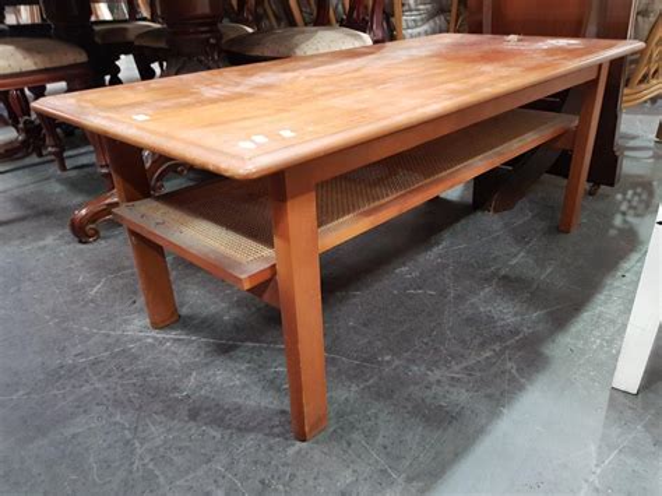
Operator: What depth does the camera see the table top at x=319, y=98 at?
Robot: About 143.9 centimetres.
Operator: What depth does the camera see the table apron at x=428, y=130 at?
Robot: About 142.5 centimetres.
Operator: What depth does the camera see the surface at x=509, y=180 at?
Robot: About 226.5 centimetres.
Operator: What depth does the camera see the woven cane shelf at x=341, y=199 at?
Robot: About 152.2 centimetres.
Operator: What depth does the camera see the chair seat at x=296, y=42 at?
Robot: About 236.0 centimetres.
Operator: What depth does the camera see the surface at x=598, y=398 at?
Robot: About 148.9 centimetres.
